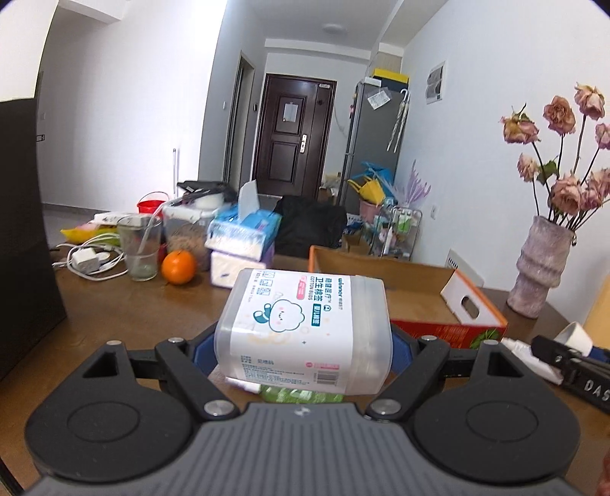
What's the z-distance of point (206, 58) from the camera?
83.9 inches
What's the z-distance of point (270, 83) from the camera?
161.1 inches
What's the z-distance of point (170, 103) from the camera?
90.2 inches
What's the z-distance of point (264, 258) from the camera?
19.7 inches
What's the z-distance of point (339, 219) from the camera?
68.2 inches
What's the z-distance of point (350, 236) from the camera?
98.4 inches
